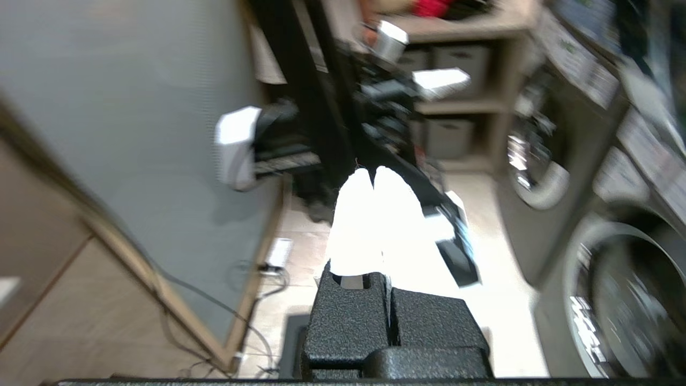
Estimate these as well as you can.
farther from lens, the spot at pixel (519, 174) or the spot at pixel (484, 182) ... the spot at pixel (484, 182)
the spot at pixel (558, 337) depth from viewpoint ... 1.22 metres
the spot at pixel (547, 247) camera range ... 1.32 metres
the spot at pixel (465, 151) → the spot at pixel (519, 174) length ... 0.51 metres
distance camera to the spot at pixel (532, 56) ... 1.37 metres
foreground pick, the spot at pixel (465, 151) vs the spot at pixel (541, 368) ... the spot at pixel (541, 368)
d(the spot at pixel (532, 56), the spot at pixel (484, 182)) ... 0.81 metres
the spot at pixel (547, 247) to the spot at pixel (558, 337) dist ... 0.32 metres
